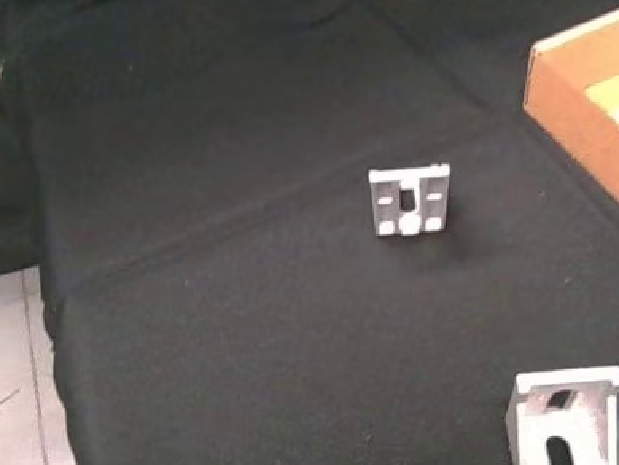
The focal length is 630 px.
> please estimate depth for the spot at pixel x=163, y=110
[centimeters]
39 cm.
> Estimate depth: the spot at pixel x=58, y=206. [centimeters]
36 cm.
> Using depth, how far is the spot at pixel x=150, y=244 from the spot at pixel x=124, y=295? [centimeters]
3 cm.
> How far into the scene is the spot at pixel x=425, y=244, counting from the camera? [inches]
12 in.
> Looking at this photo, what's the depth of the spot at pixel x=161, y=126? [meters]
0.39 m.
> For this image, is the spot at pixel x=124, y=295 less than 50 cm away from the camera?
Yes.
